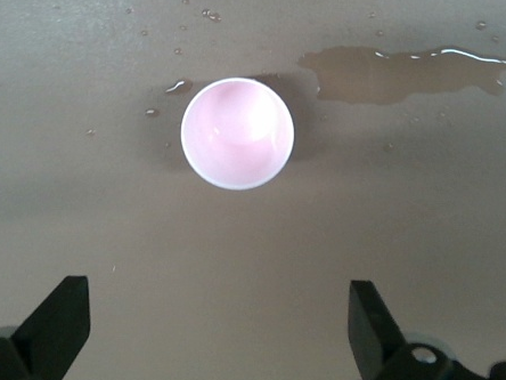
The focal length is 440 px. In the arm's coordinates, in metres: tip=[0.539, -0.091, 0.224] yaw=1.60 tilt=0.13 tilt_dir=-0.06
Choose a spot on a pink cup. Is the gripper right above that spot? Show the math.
Pink cup: pixel (237, 129)
Where the gripper would land: (238, 150)
Offset right in the picture ≈ 0.000 m
Offset up in the picture ≈ 0.020 m
Picture right, in the arm's axes = (cos(yaw), sin(yaw)) = (cos(1.60), sin(1.60)) = (-0.029, 1.000)
Picture up, in the arm's axes = (-sin(yaw), cos(yaw)) = (-1.000, -0.029)
Move = offset right * picture right + offset up * picture up = 0.000 * (-0.029, 1.000) + 0.020 * (-1.000, -0.029) = (-0.020, -0.001) m
Goal = tip + move = (0.539, -0.091) + (-0.020, -0.001) = (0.519, -0.092) m
Length of the move = sqrt((-0.020)^2 + (-0.001)^2) = 0.02002 m
Lined up (within 0.02 m)? 0.02002 >= 0.02, so no
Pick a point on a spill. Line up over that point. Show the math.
Spill: pixel (353, 74)
Where the gripper would land: (238, 150)
Offset right in the picture ≈ 0.099 m
Offset up in the picture ≈ 0.064 m
Picture right, in the arm's axes = (cos(yaw), sin(yaw)) = (cos(1.60), sin(1.60)) = (-0.029, 1.000)
Picture up, in the arm's axes = (-sin(yaw), cos(yaw)) = (-1.000, -0.029)
Move = offset right * picture right + offset up * picture up = 0.099 * (-0.029, 1.000) + 0.064 * (-1.000, -0.029) = (-0.067, 0.097) m
Goal = tip + move = (0.539, -0.091) + (-0.067, 0.097) = (0.472, 0.006) m
Length of the move = sqrt((-0.067)^2 + 0.097^2) = 0.118 m
Lined up before the move (within 0.02 m)? 0.118 >= 0.02, so no
